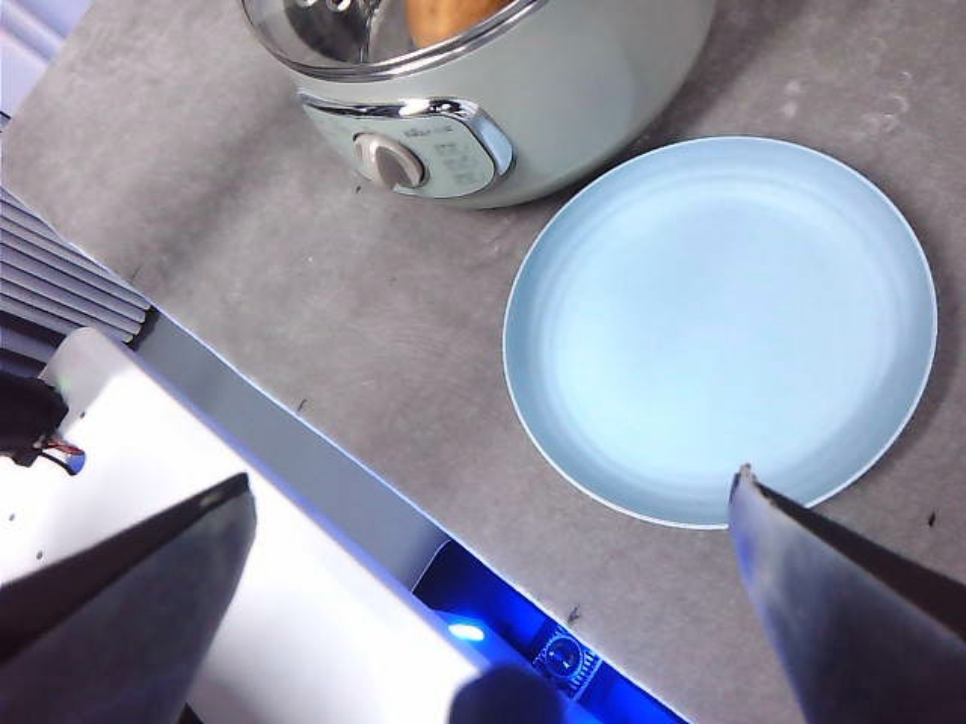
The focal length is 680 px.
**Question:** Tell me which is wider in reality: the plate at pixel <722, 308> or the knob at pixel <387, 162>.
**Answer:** plate

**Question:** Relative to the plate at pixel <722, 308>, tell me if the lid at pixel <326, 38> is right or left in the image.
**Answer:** left

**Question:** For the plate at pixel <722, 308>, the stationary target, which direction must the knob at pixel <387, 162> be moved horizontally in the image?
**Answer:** right

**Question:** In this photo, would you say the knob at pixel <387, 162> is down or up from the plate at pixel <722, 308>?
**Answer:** up

